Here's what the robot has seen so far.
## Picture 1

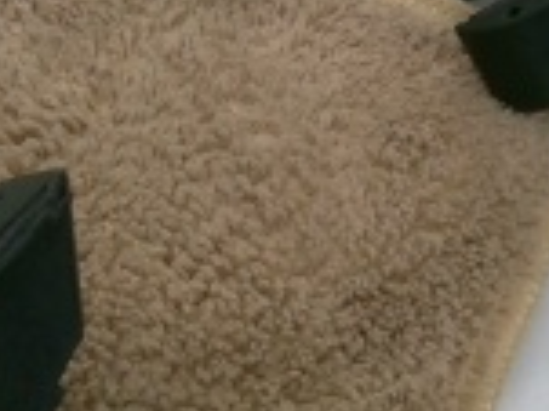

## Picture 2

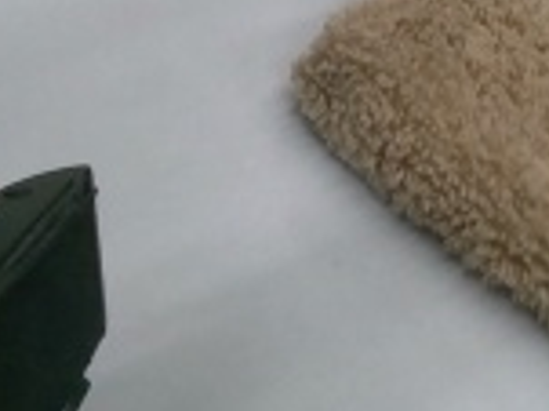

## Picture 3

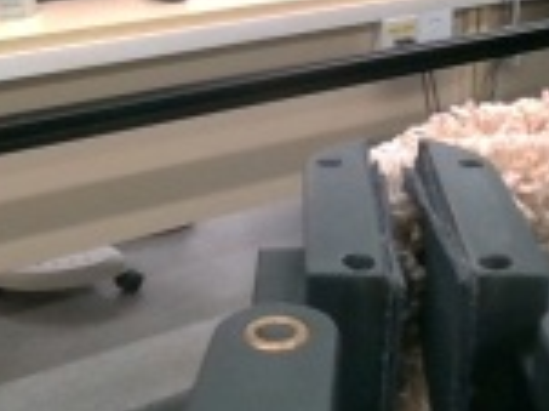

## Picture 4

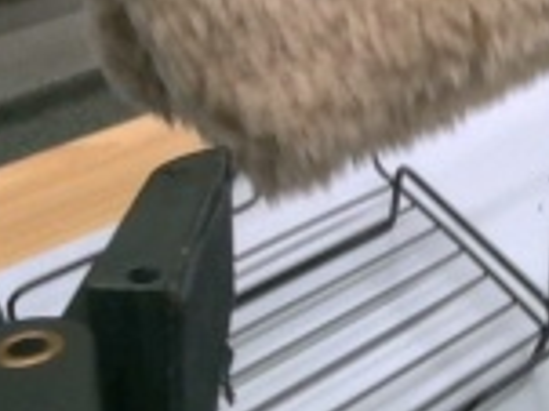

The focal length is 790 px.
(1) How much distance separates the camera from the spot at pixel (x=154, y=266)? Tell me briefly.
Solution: I'd say 77 mm.
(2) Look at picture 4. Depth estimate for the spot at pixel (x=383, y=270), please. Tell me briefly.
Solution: Its depth is about 405 mm.
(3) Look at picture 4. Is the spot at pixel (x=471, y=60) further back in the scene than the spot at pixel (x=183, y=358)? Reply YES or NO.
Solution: YES
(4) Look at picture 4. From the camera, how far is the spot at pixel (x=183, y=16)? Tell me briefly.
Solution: It's 124 mm away.
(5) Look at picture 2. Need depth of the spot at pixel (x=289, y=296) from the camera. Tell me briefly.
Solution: Somewhere near 150 mm.
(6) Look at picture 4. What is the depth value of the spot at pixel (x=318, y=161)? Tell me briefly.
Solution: The spot at pixel (x=318, y=161) sits about 131 mm away.
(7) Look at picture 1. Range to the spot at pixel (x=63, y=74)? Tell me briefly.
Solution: It's roughly 144 mm from the lens.
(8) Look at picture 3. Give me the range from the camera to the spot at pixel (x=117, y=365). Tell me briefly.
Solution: It's 1654 mm away.
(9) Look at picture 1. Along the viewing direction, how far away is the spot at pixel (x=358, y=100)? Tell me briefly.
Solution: About 155 mm from the camera.
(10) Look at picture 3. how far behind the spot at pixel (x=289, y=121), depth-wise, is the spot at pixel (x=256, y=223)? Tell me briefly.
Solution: Around 615 mm deeper.
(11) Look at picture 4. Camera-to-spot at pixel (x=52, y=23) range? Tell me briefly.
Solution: Roughly 1615 mm from the viewpoint.
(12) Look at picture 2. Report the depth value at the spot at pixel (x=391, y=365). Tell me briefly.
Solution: I'd estimate 147 mm.
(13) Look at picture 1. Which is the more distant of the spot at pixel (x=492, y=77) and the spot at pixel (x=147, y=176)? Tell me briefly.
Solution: That's the spot at pixel (x=492, y=77).
